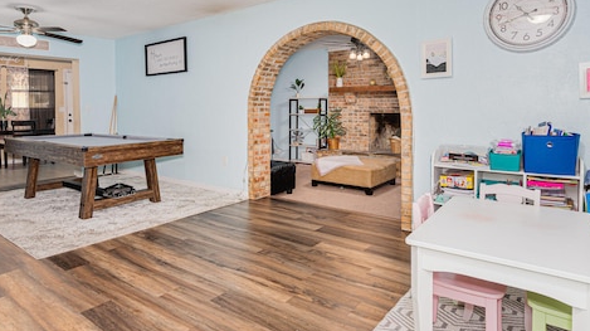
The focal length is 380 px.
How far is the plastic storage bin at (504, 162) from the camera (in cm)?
284.8
